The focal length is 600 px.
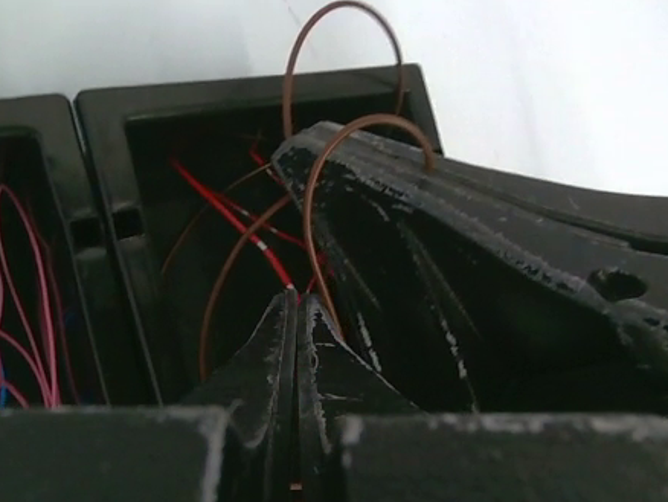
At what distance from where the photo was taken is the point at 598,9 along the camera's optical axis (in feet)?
1.464

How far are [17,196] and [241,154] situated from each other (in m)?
0.099

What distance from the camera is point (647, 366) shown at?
107 millimetres

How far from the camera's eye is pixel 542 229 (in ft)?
0.395

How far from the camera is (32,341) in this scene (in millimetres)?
191

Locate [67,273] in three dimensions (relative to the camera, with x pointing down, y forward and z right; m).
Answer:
(0.006, 0.143, -0.065)

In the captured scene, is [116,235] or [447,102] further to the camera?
[447,102]

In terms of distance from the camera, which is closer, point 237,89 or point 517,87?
point 237,89

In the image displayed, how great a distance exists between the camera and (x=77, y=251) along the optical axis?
0.138m

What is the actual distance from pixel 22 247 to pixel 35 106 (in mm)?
73

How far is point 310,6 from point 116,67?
4.20 inches

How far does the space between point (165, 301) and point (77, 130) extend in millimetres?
47

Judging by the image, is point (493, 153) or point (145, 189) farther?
point (493, 153)

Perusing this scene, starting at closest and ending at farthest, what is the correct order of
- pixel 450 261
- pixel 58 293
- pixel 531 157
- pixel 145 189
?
pixel 450 261
pixel 58 293
pixel 145 189
pixel 531 157

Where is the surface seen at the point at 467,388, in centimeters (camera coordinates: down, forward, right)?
(3.0, 13.4, 2.9)

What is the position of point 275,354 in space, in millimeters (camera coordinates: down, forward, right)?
(18, 103, -10)

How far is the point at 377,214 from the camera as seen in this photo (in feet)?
0.444

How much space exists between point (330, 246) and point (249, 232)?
10.3 centimetres

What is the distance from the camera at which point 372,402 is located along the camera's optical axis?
0.084 metres

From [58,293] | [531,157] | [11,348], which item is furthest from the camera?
[531,157]

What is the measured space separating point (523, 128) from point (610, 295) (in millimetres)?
288

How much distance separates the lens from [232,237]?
24.3 cm

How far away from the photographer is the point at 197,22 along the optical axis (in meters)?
0.251
